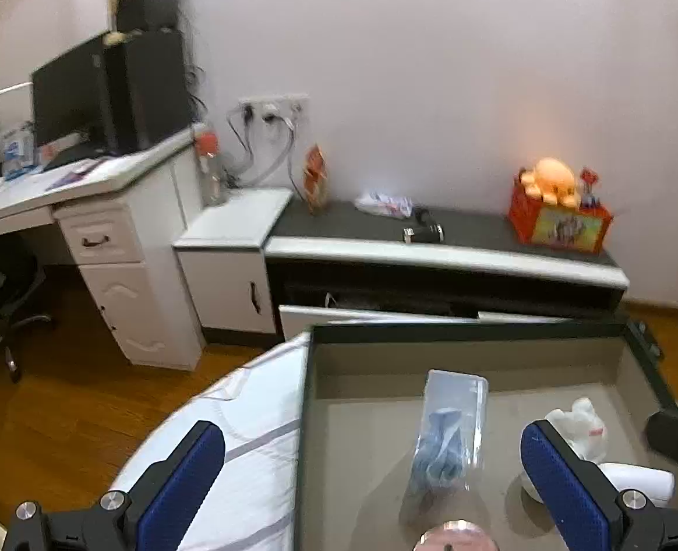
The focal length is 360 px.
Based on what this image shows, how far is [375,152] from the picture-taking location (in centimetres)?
117.6

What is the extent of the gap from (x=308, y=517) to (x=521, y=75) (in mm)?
1259

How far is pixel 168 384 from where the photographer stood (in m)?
1.112

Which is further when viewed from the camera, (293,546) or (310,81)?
(310,81)

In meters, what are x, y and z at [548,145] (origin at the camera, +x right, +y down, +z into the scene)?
(0.714, -0.482, 1.047)

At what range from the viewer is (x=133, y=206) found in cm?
81.6

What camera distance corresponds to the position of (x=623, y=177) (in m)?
1.033

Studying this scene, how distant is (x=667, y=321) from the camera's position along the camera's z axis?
4.202 ft

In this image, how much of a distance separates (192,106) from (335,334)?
1.178 m

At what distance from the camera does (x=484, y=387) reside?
0.157 m

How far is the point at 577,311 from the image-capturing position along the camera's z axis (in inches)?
37.28

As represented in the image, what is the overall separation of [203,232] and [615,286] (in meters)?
1.309

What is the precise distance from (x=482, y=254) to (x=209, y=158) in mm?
920

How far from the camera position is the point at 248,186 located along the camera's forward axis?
129.2 centimetres

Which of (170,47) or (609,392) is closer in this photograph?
(609,392)

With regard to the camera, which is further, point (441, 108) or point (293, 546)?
point (441, 108)

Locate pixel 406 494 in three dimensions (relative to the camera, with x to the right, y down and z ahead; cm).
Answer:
(4.0, 13.6, 19.2)

